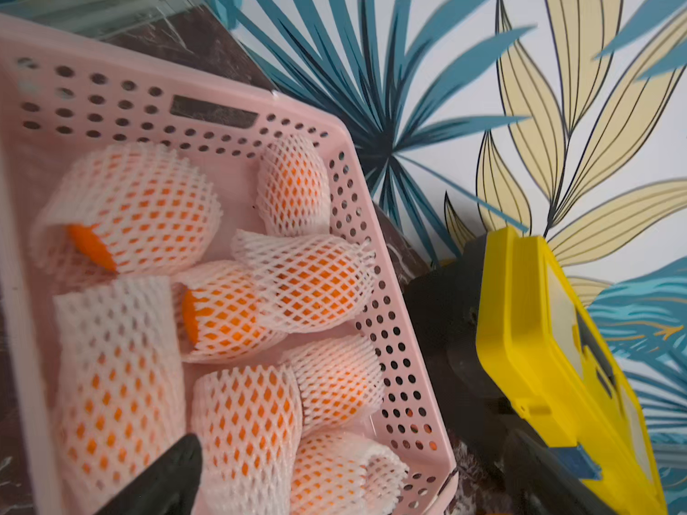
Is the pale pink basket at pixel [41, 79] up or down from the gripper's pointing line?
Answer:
up
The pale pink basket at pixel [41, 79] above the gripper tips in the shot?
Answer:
yes
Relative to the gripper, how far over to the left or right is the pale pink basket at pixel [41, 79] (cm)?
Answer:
left by 16.9 centimetres
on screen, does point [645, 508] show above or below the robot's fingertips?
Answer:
below
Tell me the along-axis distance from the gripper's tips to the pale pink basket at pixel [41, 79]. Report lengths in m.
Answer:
0.131 metres
